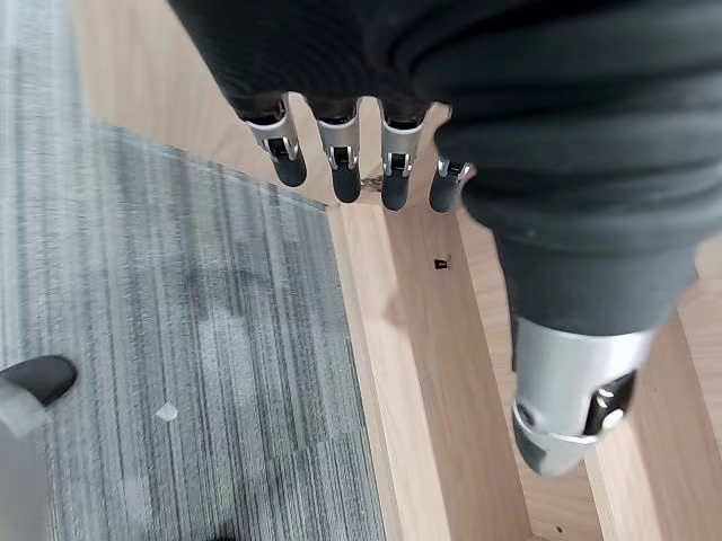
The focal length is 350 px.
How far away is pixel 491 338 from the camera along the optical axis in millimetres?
835

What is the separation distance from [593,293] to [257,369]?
0.635m

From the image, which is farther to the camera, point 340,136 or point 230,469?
point 230,469

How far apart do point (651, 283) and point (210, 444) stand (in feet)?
2.105

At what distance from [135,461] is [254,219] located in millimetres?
438

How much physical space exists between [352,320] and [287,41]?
671mm

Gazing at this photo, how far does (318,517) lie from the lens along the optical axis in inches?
24.94

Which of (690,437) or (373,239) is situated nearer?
(690,437)

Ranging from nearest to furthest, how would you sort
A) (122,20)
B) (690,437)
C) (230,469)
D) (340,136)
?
1. (340,136)
2. (122,20)
3. (690,437)
4. (230,469)

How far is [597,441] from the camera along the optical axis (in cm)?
7.8

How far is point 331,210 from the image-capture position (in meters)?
0.753

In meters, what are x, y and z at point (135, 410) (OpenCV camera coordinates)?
(-0.344, 0.179, 0.526)

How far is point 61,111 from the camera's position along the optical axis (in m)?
0.558

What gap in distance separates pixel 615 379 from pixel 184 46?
0.535 metres

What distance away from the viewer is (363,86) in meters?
0.073

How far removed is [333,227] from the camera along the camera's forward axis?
0.752 metres

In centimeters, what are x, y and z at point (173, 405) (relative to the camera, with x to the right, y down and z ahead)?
(-30.3, 17.9, 55.2)

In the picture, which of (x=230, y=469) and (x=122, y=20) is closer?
(x=122, y=20)

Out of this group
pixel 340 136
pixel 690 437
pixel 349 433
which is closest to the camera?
pixel 340 136

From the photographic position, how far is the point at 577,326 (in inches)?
2.47

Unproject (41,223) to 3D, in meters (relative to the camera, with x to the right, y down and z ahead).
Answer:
(-0.475, -0.096, 0.515)

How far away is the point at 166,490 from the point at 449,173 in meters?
0.609

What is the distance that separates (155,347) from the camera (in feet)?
1.824
